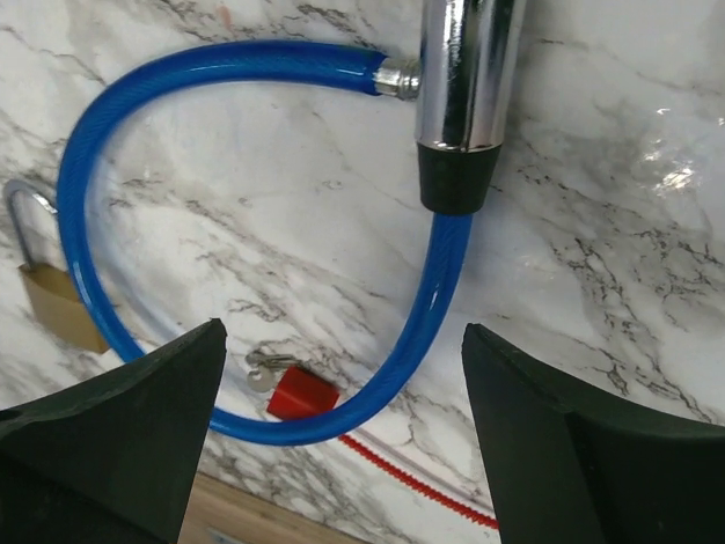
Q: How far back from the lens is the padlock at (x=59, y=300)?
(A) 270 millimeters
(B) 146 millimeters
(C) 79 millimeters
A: (A)
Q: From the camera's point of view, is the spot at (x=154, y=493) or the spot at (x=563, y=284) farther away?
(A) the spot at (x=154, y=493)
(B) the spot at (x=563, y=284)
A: (B)
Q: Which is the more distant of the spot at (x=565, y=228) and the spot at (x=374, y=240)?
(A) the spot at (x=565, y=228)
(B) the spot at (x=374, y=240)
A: (B)
